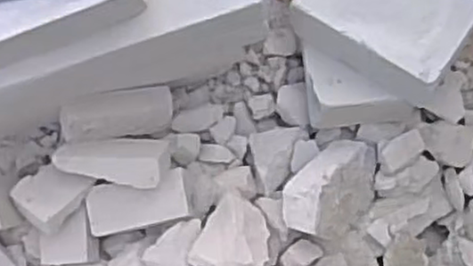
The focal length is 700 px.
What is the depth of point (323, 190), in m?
1.329
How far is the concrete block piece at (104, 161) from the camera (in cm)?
134.5
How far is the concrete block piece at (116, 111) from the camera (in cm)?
134.6
